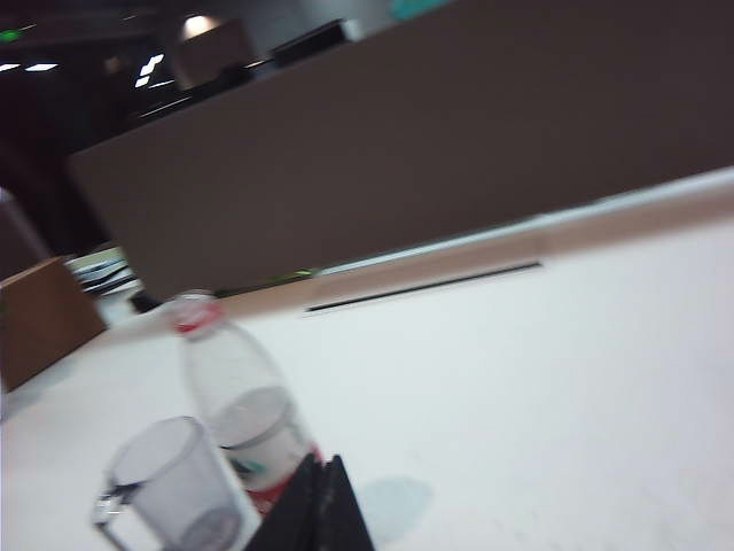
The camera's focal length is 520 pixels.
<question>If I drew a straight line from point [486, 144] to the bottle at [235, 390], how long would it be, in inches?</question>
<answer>Close to 21.9 in.</answer>
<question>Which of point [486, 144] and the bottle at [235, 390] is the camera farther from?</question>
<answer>Probably point [486, 144].</answer>
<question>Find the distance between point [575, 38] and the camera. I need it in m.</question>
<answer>It's 0.671 m away.</answer>
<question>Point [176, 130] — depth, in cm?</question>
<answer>87.4 cm, roughly.</answer>
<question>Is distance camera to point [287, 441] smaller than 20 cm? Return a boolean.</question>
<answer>false</answer>
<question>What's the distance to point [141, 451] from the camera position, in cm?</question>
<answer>Roughly 46.4 cm from the viewpoint.</answer>
